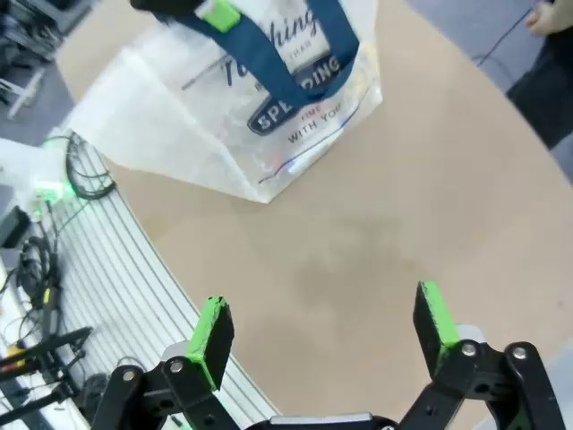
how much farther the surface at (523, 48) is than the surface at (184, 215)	67.8cm
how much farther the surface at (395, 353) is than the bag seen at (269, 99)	11.1cm
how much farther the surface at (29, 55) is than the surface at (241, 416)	90.2cm
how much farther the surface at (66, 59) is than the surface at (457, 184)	14.6cm
